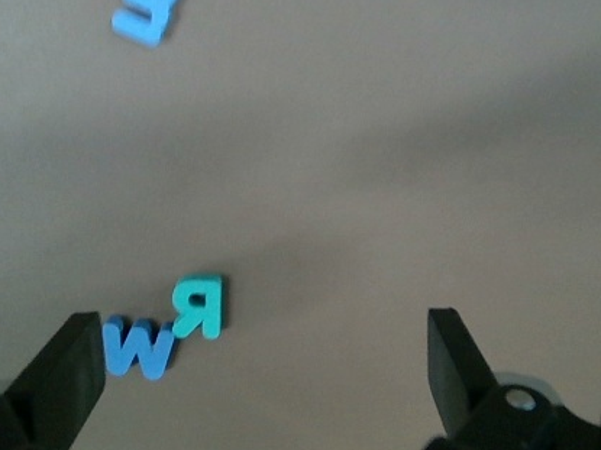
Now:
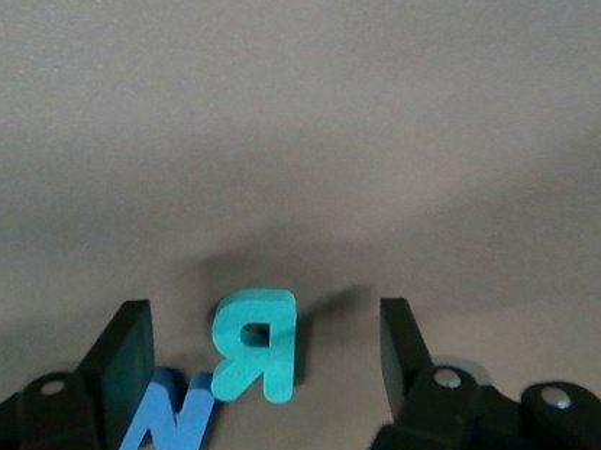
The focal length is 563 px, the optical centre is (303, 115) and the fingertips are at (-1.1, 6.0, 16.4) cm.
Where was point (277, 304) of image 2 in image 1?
[209, 282]
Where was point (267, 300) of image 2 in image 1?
[203, 279]
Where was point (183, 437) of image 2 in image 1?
[156, 359]
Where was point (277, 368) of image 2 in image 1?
[211, 318]
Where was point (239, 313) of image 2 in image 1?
[187, 288]
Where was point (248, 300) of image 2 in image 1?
[192, 280]
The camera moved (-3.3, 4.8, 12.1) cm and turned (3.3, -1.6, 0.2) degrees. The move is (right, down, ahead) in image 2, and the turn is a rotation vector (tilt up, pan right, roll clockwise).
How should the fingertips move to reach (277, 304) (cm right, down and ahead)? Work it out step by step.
Match in image 1: (209, 282)
Lens distortion: small
With the camera's turn undone = (209, 282) rotated by (-3.3, 1.6, -0.2) degrees = (224, 317)
Parallax in x = 224 − 277 = -53 px
Pixels from centre = 224 − 303 = -79 px
Depth = (focal length × move right − pixels from centre × move ahead) / parallax = (563 × (-3.3) − (-79) × 12.1) / (-53) = (-1857.9 − (-955.9)) / (-53) = -902 / (-53) = 17.0 cm
Right of the camera = (x − centre x) × depth / focal length = (277 − 303) × 17.0 / 563 = -0.8 cm
Down from the camera = (y − centre y) × depth / focal length = (304 − 115) × 17.0 / 563 = 5.7 cm
From the fingertips = (right, down, depth) − fingertips = (-0.8, 5.7, 17.0) − (-1.1, 6.0, 16.4) = (0.3, -0.3, 0.6) cm
If I closed now, would that point be between the fingertips? maybe
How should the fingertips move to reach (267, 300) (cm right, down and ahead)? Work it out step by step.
Match in image 1: (203, 279)
Lens distortion: small
With the camera's turn undone = (203, 279) rotated by (-3.3, 1.6, -0.2) degrees = (218, 314)
Parallax in x = 218 − 267 = -49 px
Pixels from centre = 218 − 303 = -85 px
Depth = (focal length × move right − pixels from centre × move ahead) / parallax = (563 × (-3.3) − (-85) × 12.1) / (-49) = (-1857.9 − (-1028.5)) / (-49) = -829.4 / (-49) = 16.9 cm
Right of the camera = (x − centre x) × depth / focal length = (267 − 303) × 16.9 / 563 = -1.1 cm
Down from the camera = (y − centre y) × depth / focal length = (300 − 115) × 16.9 / 563 = 5.6 cm
From the fingertips = (right, down, depth) − fingertips = (-1.1, 5.6, 16.9) − (-1.1, 6.0, 16.4) = (0.0, -0.4, 0.5) cm
If I closed now, would that point be between the fingertips? maybe
